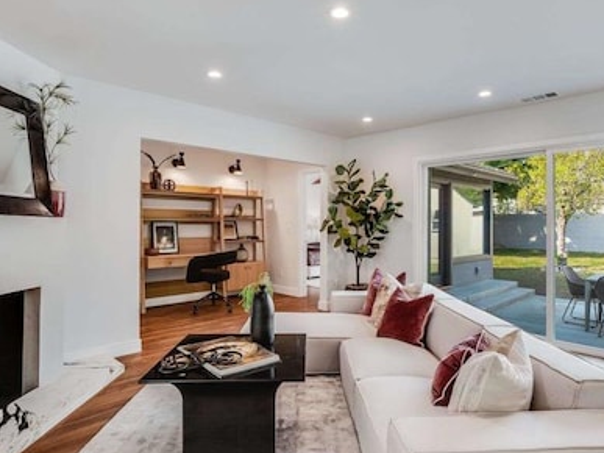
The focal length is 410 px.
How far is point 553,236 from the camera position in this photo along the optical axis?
13.8 ft

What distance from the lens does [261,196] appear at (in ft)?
25.1

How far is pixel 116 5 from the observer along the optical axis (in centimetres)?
251

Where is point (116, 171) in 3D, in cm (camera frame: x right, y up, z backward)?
(-177, 53, -402)

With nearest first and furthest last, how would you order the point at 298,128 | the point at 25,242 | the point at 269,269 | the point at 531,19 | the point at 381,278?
the point at 531,19 → the point at 25,242 → the point at 381,278 → the point at 298,128 → the point at 269,269

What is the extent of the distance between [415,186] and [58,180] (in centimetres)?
404

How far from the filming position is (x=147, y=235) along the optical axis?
646cm

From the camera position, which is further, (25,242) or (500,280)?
(500,280)

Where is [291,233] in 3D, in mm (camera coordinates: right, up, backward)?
(-171, -123, -7283)

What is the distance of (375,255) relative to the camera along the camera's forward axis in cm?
591

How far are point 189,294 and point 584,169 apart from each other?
580 centimetres

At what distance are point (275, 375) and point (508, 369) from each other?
1159 millimetres

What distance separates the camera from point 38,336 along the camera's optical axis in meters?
3.15

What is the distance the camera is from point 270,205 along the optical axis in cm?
766

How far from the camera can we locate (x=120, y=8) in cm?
254

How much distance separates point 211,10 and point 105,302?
2.79 m

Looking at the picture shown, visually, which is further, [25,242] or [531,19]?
[25,242]

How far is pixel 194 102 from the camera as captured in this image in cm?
449

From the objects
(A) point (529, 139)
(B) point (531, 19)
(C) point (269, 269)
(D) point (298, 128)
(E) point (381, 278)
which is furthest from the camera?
(C) point (269, 269)

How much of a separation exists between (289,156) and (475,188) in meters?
2.47

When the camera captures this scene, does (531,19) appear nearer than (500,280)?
Yes

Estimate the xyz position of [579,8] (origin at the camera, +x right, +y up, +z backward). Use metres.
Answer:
(1.69, 1.32, -2.39)

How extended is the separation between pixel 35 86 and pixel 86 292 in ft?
5.86
